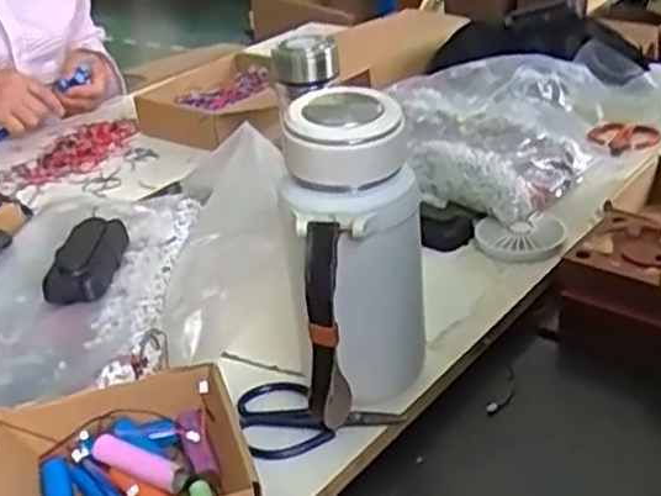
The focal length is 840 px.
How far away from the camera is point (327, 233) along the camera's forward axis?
54.8 centimetres

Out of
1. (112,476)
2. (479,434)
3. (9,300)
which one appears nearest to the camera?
(112,476)

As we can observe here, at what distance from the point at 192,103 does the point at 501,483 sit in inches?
28.58

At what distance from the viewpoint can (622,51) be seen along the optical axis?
120.5cm

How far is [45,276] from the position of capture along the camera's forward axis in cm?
72.7

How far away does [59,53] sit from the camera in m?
1.272

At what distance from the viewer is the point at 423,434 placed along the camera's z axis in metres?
0.642

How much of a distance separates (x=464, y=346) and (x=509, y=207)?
0.566 feet

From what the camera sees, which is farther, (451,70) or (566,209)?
(451,70)

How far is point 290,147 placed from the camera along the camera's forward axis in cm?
54.8

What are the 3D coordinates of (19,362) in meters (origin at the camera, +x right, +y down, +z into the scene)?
(-0.242, 0.089, 0.659)

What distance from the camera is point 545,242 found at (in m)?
0.804

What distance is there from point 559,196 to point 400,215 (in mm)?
370

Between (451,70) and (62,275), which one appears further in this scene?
(451,70)

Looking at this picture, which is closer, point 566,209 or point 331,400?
point 331,400

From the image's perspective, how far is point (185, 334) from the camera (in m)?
0.624

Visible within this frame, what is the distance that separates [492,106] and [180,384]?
0.538 m

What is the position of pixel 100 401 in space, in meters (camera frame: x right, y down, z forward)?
(-0.161, 0.108, 0.592)

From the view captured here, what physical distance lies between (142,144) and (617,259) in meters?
0.676

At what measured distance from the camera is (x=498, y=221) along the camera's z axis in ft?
2.697

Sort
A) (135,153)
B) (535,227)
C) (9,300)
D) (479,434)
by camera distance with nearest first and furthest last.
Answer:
(479,434)
(9,300)
(535,227)
(135,153)

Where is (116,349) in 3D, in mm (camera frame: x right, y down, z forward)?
(-168, 80, 664)

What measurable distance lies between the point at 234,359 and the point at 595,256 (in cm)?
32.7
